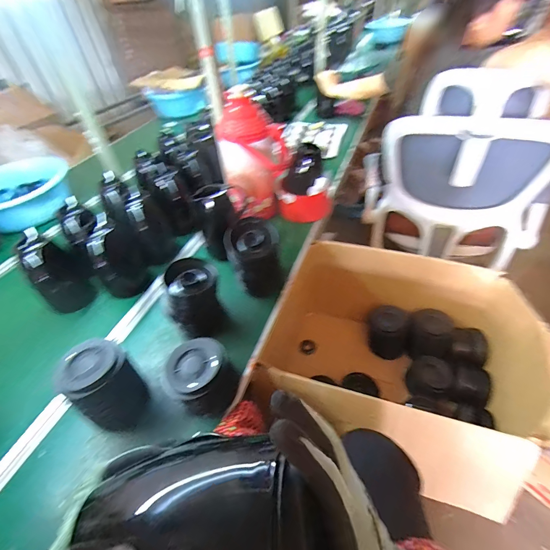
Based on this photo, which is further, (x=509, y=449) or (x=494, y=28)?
(x=494, y=28)

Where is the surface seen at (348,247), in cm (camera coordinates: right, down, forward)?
(26.3, -10.0, 110.1)

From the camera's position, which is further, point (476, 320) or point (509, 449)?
point (476, 320)

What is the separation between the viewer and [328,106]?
5.795 ft

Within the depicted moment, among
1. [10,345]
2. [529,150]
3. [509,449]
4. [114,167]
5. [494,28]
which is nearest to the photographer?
[509,449]

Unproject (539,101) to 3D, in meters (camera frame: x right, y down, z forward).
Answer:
(0.730, -0.478, 0.853)

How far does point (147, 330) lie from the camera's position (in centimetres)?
77.5

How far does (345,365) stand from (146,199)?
865 mm

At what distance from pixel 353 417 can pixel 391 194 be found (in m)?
0.89

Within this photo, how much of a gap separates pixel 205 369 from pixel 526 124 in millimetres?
1018

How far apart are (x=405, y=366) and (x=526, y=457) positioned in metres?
0.48

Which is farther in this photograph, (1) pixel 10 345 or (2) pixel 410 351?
(2) pixel 410 351

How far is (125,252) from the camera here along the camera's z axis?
0.82 m

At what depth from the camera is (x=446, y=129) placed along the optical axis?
89.8 cm

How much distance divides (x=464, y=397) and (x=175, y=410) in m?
0.79

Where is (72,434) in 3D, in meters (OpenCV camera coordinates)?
(-0.408, 0.321, 0.620)

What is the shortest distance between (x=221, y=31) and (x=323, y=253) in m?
1.69

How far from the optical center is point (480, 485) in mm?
601

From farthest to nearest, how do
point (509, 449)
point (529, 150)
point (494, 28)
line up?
point (494, 28), point (529, 150), point (509, 449)

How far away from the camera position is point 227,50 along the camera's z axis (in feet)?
6.34

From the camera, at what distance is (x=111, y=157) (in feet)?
4.34

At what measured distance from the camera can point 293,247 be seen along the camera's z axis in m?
1.24

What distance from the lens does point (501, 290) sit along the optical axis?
2.937 feet
